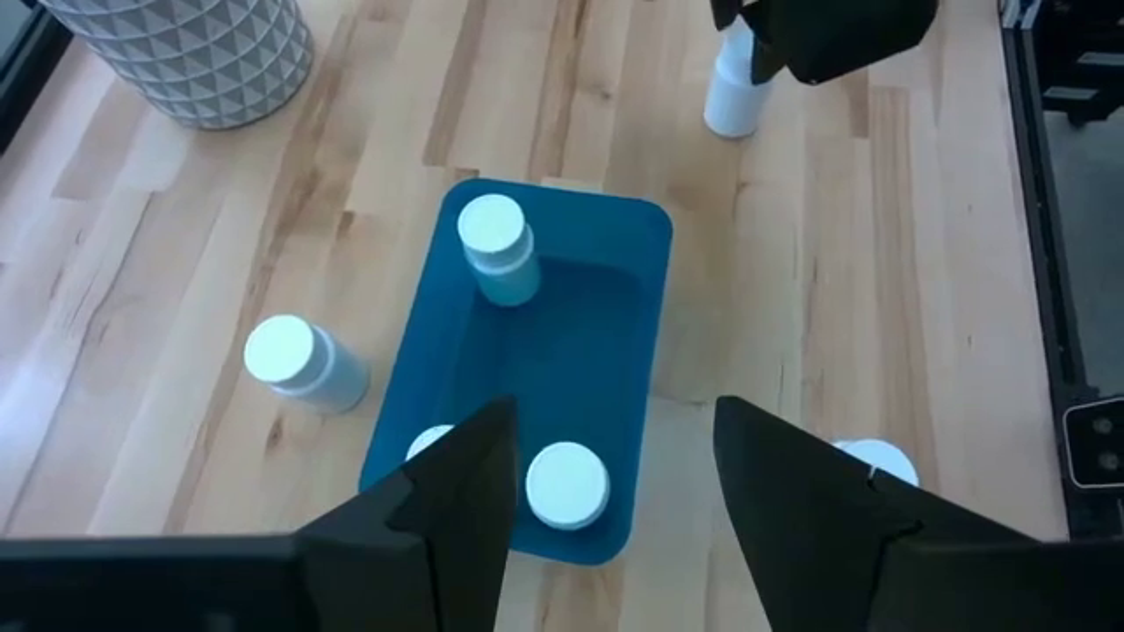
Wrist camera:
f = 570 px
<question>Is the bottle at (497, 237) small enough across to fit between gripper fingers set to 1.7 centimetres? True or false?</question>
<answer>False.</answer>
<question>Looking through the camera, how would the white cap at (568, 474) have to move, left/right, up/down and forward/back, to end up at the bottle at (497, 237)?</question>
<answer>Left 3.6 centimetres, up 11.1 centimetres and forward 4.5 centimetres.</answer>
